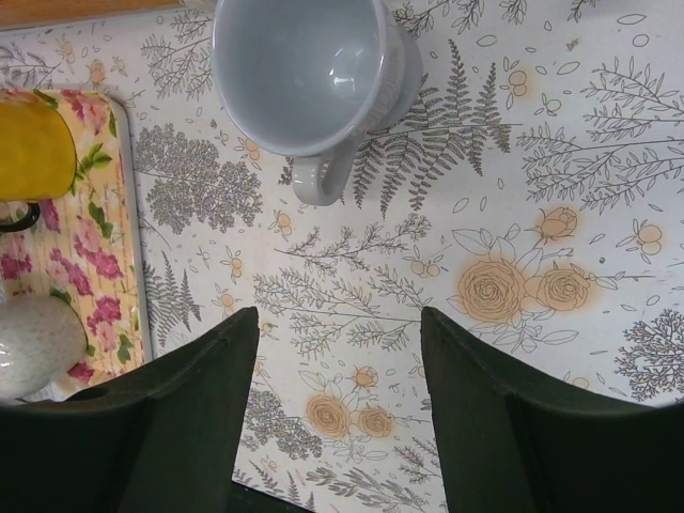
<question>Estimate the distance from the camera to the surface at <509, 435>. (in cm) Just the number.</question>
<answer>7.0</answer>
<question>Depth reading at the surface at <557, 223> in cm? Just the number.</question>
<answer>23.8</answer>
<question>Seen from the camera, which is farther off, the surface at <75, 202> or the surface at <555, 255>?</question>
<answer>surface at <75, 202></answer>
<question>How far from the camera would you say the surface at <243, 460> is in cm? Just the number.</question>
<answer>40.3</answer>
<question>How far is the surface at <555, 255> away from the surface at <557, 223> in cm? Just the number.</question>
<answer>1.9</answer>
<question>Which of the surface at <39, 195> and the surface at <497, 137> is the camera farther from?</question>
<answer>surface at <39, 195></answer>
